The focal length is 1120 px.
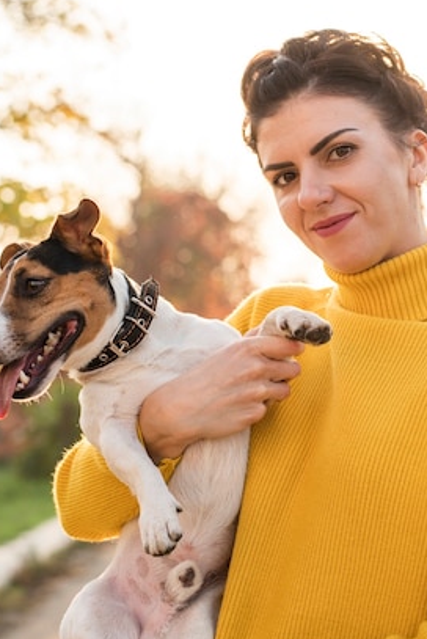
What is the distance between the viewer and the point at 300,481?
7.94 ft

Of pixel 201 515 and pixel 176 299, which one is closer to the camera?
pixel 201 515

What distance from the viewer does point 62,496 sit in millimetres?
2819

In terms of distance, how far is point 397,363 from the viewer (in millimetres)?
2390

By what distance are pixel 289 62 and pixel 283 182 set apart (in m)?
0.27

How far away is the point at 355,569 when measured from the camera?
88.0 inches

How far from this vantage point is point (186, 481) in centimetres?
275

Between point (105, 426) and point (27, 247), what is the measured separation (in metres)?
0.60

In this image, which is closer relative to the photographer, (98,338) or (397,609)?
(397,609)

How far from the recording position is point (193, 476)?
2.70m

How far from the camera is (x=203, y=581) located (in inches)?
108

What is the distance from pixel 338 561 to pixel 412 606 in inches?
6.6

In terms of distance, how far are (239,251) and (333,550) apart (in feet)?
74.9

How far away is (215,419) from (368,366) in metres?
0.37

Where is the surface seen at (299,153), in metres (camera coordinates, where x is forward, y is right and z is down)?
(2.40, 0.18, -0.36)

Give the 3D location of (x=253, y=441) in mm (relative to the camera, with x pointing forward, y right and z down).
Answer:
(2617, 93, 283)

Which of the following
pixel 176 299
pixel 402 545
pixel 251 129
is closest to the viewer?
pixel 402 545

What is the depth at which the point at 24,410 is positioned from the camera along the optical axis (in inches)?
834

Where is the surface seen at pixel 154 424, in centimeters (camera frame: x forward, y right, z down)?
(272, -14, 25)

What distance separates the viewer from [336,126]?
7.75ft

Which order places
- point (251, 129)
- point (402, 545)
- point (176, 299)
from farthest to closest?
point (176, 299) > point (251, 129) > point (402, 545)

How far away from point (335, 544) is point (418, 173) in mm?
836

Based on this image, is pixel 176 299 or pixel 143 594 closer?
pixel 143 594
